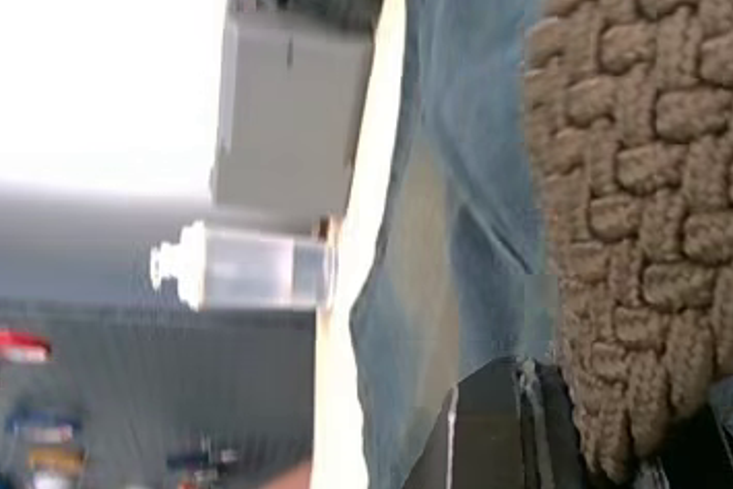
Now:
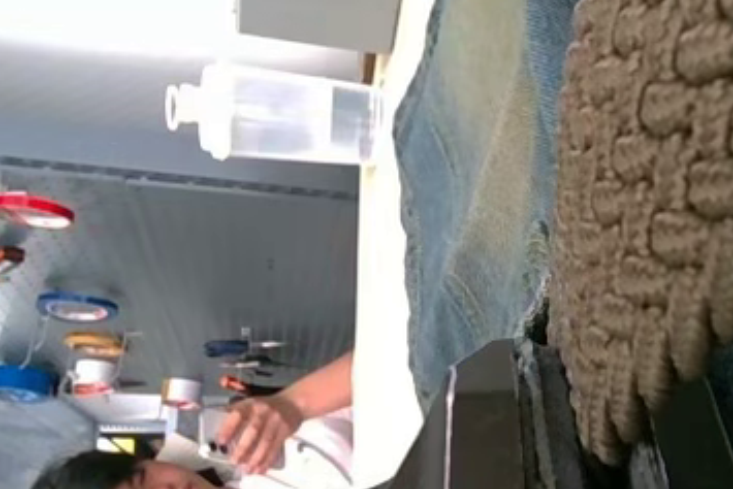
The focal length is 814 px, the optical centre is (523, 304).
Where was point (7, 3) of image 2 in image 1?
[10, 163]
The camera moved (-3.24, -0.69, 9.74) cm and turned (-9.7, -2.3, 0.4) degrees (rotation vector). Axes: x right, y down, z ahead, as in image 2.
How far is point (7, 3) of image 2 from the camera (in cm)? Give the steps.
Same point in image 1: (10, 163)
Lens distortion: too large to triangulate
Depth by eye ≈ 83.2 cm
